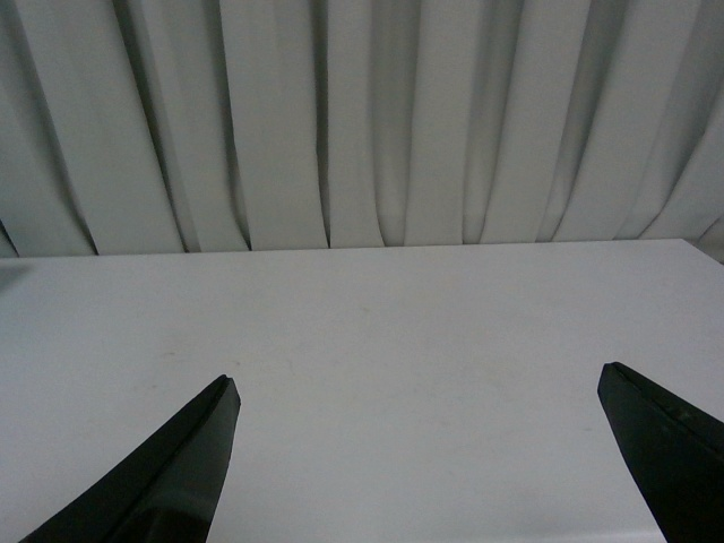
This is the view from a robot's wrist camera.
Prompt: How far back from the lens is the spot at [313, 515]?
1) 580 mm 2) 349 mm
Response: 2) 349 mm

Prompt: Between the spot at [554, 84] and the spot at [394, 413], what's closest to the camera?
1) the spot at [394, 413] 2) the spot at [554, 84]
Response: 1) the spot at [394, 413]

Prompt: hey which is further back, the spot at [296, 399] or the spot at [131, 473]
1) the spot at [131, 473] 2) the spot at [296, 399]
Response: 2) the spot at [296, 399]

